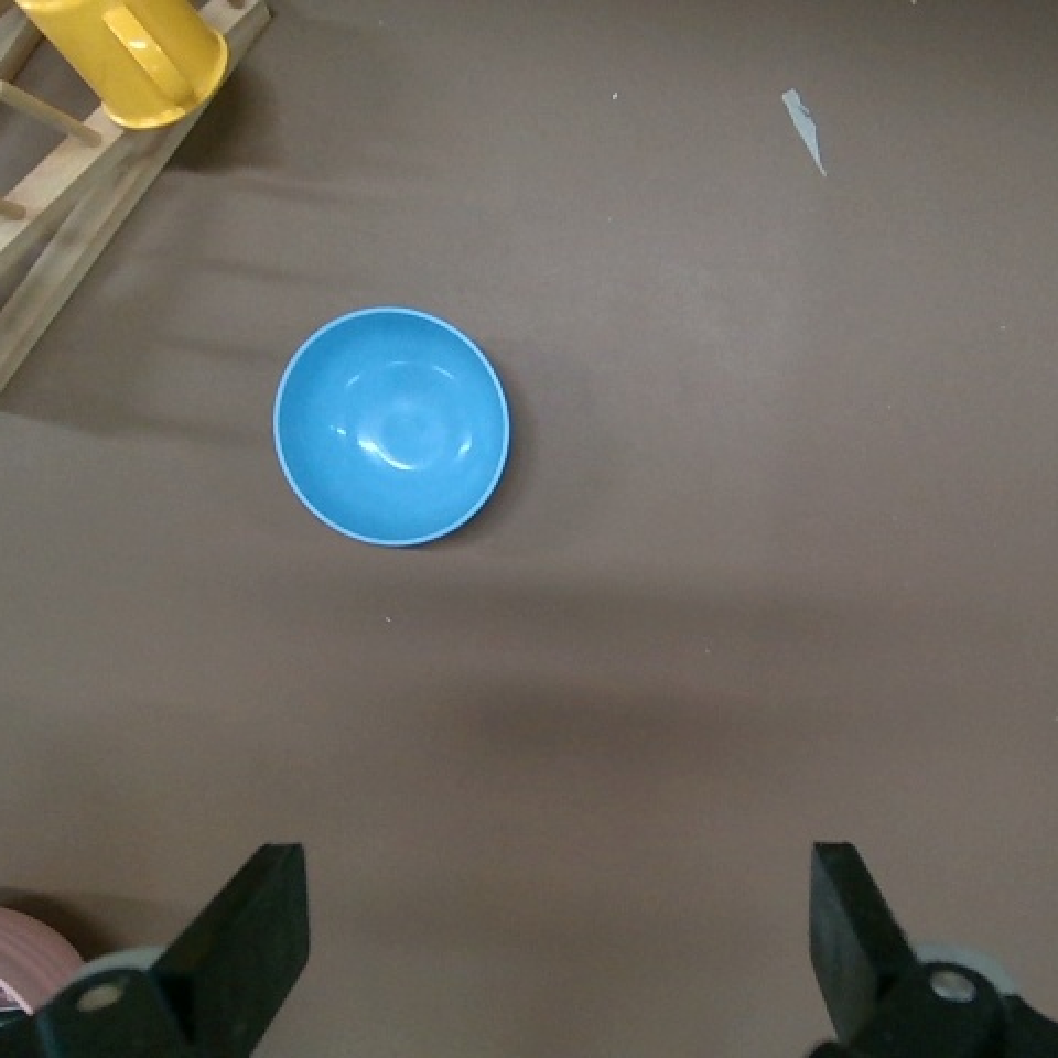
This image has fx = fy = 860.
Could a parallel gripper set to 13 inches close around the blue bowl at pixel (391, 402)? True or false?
True

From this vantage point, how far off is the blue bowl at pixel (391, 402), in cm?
51.9 centimetres

